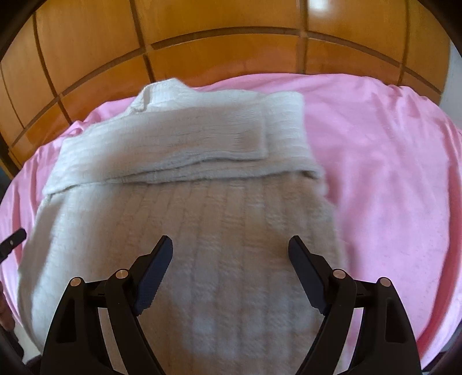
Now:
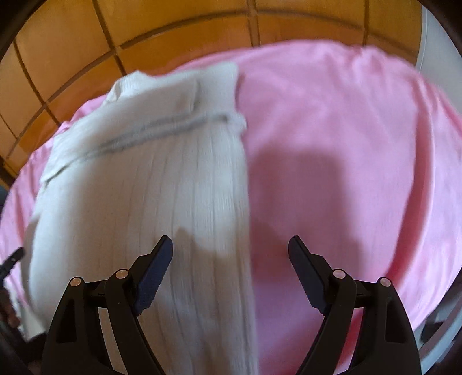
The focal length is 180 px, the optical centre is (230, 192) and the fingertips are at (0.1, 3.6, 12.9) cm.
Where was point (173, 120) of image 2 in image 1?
[240, 160]
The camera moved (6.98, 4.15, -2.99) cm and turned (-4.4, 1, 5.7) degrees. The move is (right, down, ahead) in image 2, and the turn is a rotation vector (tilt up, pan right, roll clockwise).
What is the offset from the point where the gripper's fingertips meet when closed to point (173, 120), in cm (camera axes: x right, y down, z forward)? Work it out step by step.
Match in image 1: (240, 160)
Lens distortion: too large to triangulate
Estimated depth ≈ 19.7 cm
Right of the camera ≈ -6.8 cm
Down from the camera ≈ -8.7 cm
Offset = (right, down, depth) - fingertips = (-6.8, -8.7, 19.7) - (0.1, 3.6, 12.9) = (-6.9, -12.3, 6.8) cm
Would the fingertips close on that exact spot? no
